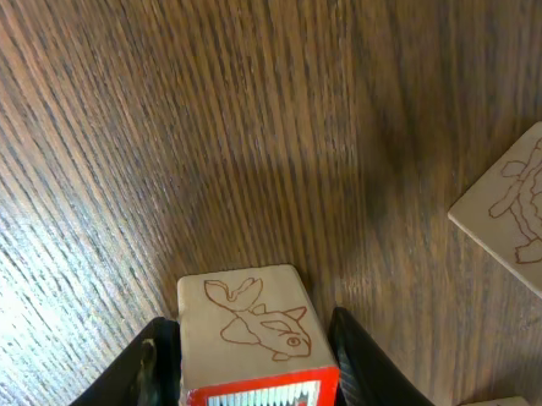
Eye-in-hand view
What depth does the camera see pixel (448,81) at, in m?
Pixel (448,81) lies at roughly 0.087 metres from the camera.
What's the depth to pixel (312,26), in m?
The camera sees pixel (312,26) at a depth of 0.073 metres.
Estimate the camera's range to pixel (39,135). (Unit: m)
In this image, the depth of pixel (39,135) is roughly 0.070 metres.
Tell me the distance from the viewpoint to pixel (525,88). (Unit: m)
The depth of pixel (525,88) is 0.093 metres.
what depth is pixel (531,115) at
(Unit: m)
The estimated depth of pixel (531,115) from the camera is 0.097 metres.
